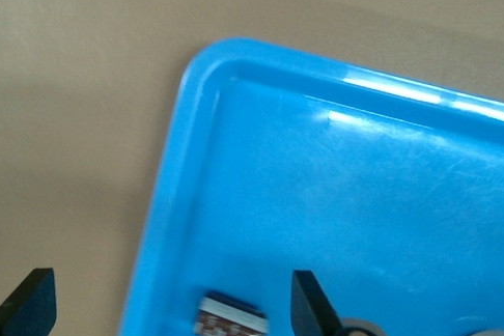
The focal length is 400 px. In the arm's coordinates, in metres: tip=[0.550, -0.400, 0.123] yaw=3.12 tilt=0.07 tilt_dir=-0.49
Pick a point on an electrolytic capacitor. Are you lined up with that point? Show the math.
Electrolytic capacitor: at (232, 322)
Going straight down, the gripper lands at: (194, 215)
Gap right in the picture ≈ 0.026 m
Gap up in the picture ≈ -0.065 m
Picture right, in the arm's axes = (cos(yaw), sin(yaw)) = (cos(3.12), sin(3.12)) = (-1.000, 0.022)
Picture up, in the arm's axes = (-sin(yaw), cos(yaw)) = (-0.022, -1.000)
Move = gap right * picture right + gap up * picture up = 0.026 * (-1.000, 0.022) + (-0.065) * (-0.022, -1.000) = (-0.025, 0.066) m
Target = tip + move = (0.550, -0.400) + (-0.025, 0.066) = (0.525, -0.334) m
Distance to move = sqrt((-0.025)^2 + 0.066^2) = 0.071 m
Lined up (within 0.02 m)? 0.071 >= 0.02, so no
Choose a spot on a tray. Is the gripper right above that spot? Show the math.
Tray: at (361, 197)
Going straight down, the gripper lands at: (194, 215)
Gap right in the picture ≈ 0.118 m
Gap up in the picture ≈ 0.013 m
Picture right, in the arm's axes = (cos(yaw), sin(yaw)) = (cos(3.12), sin(3.12)) = (-1.000, 0.022)
Picture up, in the arm's axes = (-sin(yaw), cos(yaw)) = (-0.022, -1.000)
Move = gap right * picture right + gap up * picture up = 0.118 * (-1.000, 0.022) + 0.013 * (-0.022, -1.000) = (-0.118, -0.010) m
Target = tip + move = (0.550, -0.400) + (-0.118, -0.010) = (0.432, -0.410) m
Distance to move = sqrt((-0.118)^2 + (-0.010)^2) = 0.118 m
Lined up (within 0.02 m)? 0.118 >= 0.02, so no
